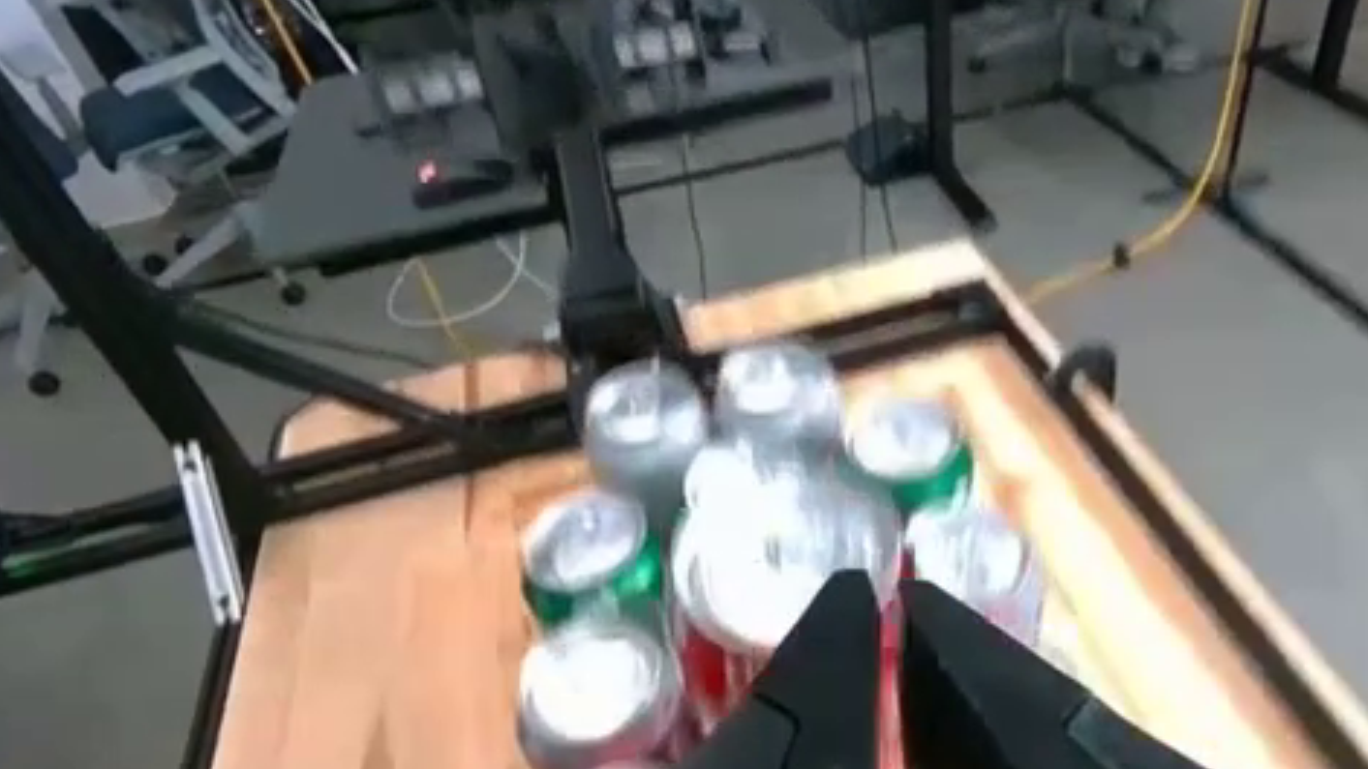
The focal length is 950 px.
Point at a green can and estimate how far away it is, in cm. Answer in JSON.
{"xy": [904, 445], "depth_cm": 42.8}
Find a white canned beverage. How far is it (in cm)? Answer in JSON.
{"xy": [968, 552], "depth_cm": 37.4}
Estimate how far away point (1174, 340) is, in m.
2.26
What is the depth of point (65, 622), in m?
1.93
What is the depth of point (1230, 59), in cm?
335.6
